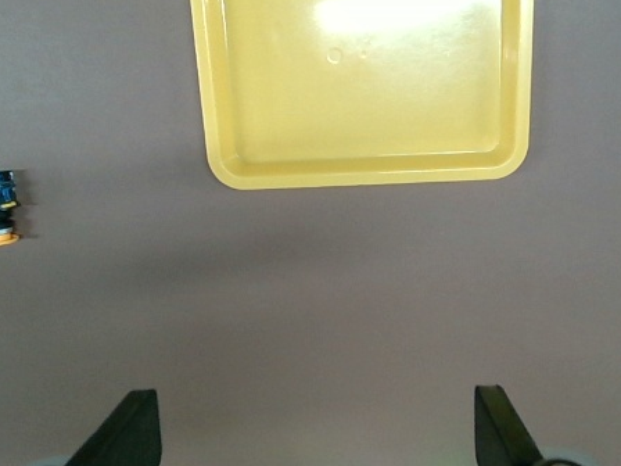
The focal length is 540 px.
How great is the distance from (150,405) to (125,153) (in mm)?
488

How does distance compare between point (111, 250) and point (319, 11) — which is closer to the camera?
point (319, 11)

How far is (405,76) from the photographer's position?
544mm

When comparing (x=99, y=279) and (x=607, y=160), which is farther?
(x=99, y=279)

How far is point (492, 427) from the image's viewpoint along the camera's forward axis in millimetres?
128

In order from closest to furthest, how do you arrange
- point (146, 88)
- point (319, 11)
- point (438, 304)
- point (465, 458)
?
point (319, 11) < point (146, 88) < point (438, 304) < point (465, 458)

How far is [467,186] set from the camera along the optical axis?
1.880ft

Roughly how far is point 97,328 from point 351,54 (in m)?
0.434

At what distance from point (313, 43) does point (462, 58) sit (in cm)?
15.4

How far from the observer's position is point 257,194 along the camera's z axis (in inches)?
23.47

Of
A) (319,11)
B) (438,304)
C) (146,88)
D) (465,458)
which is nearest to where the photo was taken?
(319,11)

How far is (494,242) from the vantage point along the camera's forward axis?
59.0 cm

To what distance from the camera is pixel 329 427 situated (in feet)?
2.237

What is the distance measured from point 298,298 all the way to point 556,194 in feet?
1.026

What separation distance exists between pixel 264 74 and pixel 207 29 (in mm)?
71

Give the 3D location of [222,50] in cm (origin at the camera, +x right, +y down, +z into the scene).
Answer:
(-8.9, -18.6, 54.6)

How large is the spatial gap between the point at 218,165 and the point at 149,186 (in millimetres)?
94

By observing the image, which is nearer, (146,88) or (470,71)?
(470,71)

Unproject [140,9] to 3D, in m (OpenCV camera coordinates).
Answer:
(-0.172, -0.228, 0.546)

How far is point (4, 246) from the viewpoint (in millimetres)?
642

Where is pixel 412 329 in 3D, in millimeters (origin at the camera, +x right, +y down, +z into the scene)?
(121, 113, 632)

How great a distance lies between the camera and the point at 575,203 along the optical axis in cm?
56.8

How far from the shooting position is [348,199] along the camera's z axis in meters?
0.589
